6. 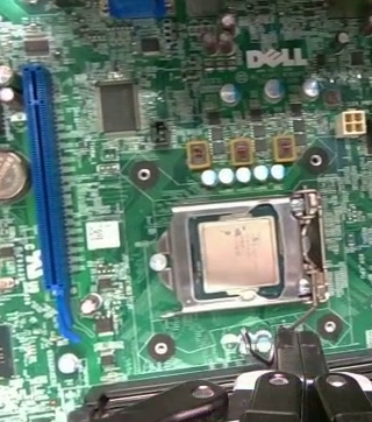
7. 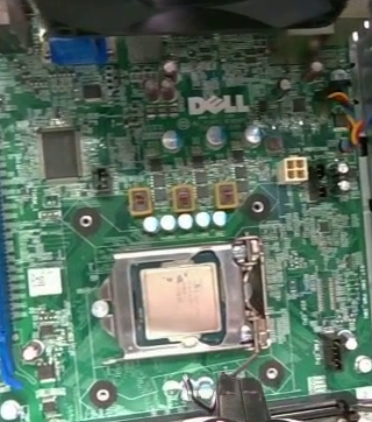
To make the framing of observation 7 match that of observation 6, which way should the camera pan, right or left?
Left.
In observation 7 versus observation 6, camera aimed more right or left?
Right.
